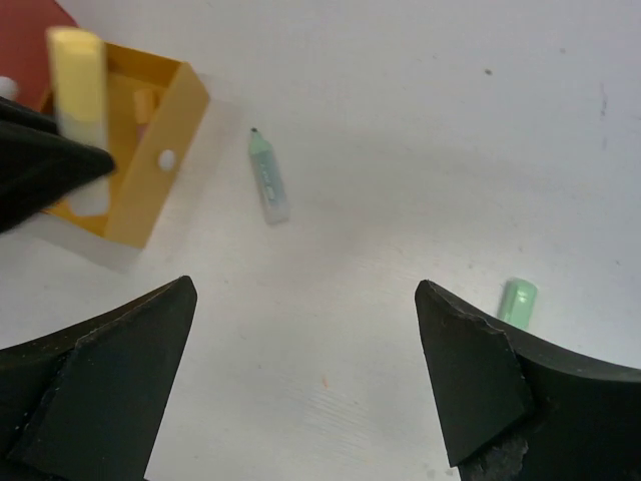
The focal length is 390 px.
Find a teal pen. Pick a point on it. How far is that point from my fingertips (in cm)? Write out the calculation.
Where the fingertips would meet: pixel (304, 290), depth ≈ 14.9 cm
Teal pen: pixel (267, 178), depth ≈ 39.1 cm
Forward = object depth − fingertip depth = 39.1 − 14.9 = 24.2 cm
Right of the fingertips ≈ -4.6 cm
Down from the fingertips ≈ -8.4 cm
Distance = √(forward² + right² + down²) = √(24.2² + (-4.6)² + (-8.4)²) = 26.0 cm
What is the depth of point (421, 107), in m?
0.394
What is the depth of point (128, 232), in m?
0.376
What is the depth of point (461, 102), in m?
0.389
